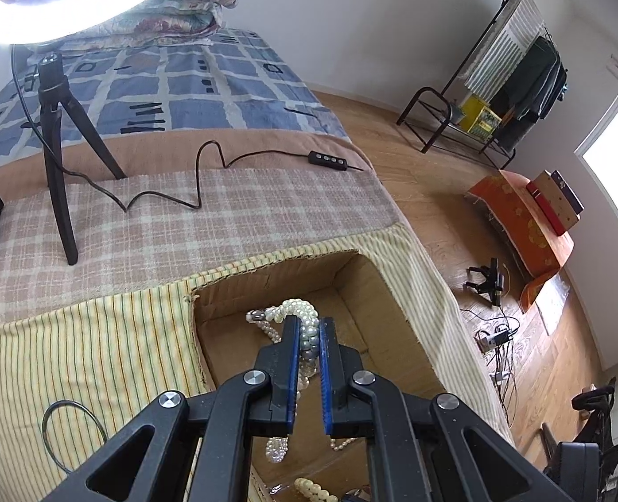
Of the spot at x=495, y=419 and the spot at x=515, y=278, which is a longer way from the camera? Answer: the spot at x=515, y=278
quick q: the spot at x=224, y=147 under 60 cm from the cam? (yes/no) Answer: yes
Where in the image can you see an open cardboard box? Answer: x=395, y=312
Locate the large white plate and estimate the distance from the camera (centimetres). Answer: I can't see the large white plate here.
